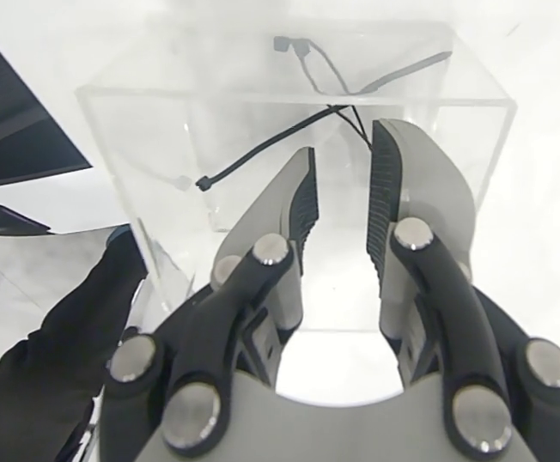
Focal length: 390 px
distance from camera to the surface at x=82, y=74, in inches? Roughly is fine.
5
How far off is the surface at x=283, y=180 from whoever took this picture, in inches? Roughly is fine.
4
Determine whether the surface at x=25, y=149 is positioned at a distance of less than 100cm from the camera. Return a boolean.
true
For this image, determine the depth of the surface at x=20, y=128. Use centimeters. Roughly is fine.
53
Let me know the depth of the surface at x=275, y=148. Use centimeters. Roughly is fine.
14
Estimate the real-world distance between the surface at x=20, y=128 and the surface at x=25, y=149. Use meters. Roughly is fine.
0.03
